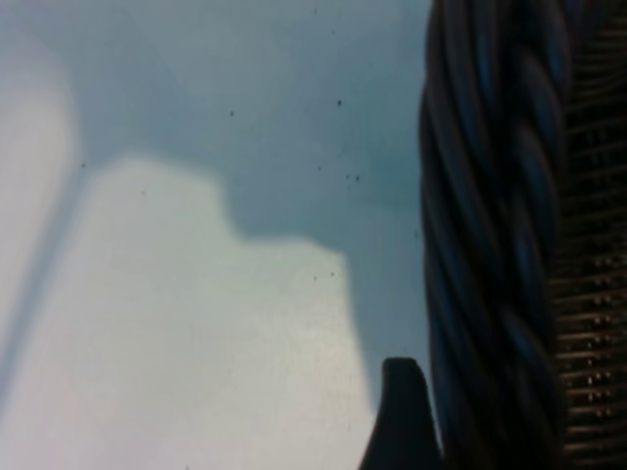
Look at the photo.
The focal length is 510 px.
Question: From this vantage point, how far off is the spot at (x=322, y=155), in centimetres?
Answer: 17.9

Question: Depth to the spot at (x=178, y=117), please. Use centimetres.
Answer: 18.0

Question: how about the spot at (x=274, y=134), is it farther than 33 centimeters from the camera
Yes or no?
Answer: No

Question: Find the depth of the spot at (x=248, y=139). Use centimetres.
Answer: 17.9

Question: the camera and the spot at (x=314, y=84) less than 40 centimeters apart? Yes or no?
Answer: Yes

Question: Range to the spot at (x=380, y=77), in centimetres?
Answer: 17.5

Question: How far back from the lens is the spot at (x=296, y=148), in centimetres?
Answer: 17.9

